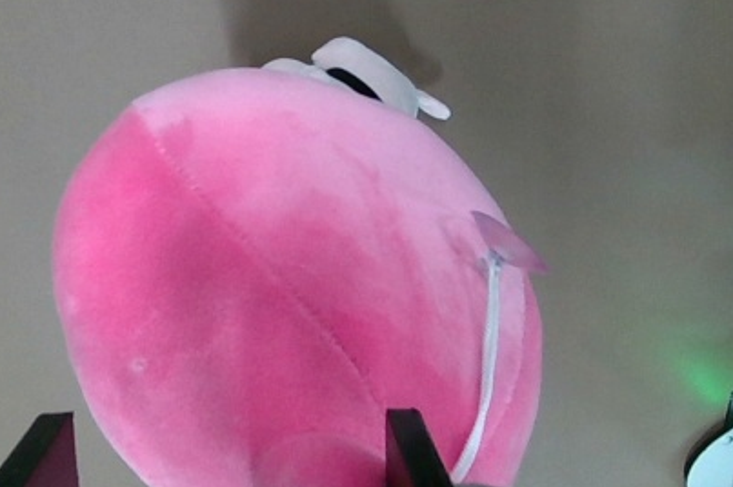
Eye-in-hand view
Operator: Would lining up on the pink toy at (284, 268) mean heading right? True or false?
Robot: True
